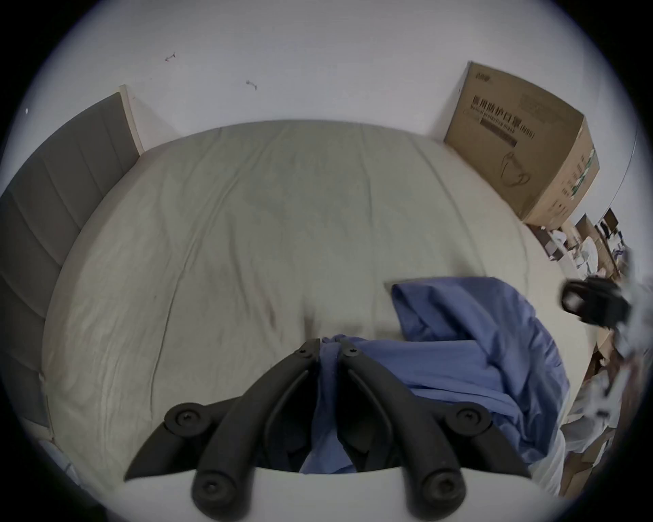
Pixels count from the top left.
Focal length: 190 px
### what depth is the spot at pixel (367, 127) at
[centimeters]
Depth: 64.5 cm.

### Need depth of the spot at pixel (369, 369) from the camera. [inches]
Its depth is about 3.0 in.

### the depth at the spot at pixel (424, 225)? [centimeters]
Roughly 32.0 cm.

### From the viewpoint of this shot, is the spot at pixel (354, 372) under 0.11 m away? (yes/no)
Yes.

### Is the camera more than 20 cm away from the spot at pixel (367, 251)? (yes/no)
Yes.

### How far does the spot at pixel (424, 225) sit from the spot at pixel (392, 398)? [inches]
That's roughly 12.9 in.

